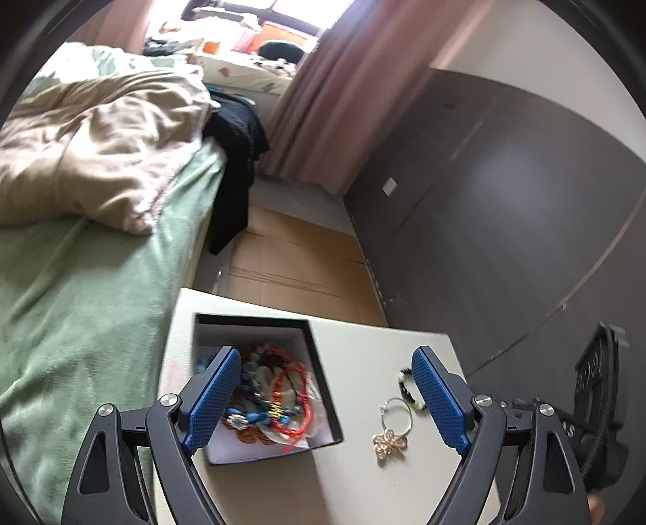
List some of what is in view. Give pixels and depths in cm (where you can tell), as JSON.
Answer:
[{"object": "white table", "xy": [363, 485], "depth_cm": 18.7}, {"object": "gold flower charm", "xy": [390, 440], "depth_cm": 23.3}, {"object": "black box", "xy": [319, 378], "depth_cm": 19.9}, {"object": "dark beaded bracelet", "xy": [408, 390]}, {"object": "red cord bracelet", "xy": [297, 398]}, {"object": "green sheet", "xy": [81, 291]}]

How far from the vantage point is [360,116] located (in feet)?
4.011

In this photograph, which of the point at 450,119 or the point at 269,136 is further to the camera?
the point at 269,136

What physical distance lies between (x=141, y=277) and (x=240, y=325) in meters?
0.143

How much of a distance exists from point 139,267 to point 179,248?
7.2cm

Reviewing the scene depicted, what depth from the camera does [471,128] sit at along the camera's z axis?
31.08 inches

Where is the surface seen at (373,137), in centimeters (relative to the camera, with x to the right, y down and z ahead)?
(29.7, -88.5, 132.8)

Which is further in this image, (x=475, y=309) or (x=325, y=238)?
(x=325, y=238)

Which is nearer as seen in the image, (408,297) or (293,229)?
(408,297)

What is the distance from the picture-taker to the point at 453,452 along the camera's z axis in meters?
0.252

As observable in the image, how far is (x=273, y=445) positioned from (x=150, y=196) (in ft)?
1.089

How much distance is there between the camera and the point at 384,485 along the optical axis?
19.3 centimetres

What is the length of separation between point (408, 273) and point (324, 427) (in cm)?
94.1

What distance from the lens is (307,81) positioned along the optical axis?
101.8 cm

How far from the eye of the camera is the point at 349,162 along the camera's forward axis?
4.757ft

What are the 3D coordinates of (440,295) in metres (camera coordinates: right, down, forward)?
(0.430, 0.052, 0.854)

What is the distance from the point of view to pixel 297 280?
100.1 cm

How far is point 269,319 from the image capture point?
0.210 metres
